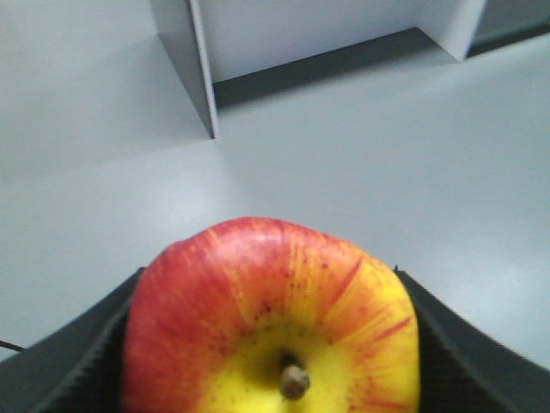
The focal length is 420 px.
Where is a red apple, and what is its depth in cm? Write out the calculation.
Location: (260, 314)
Endpoints: (129, 315), (414, 315)
Size in pixels = 414 - 129 = 285 px
True size ≈ 6.0 cm
Distance from the camera = focal length * true size / size in pixels = 420 * 6.0 / 285 = 8.8 cm
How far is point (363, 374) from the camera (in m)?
0.086
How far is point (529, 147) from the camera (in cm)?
156.1
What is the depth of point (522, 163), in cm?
151.4
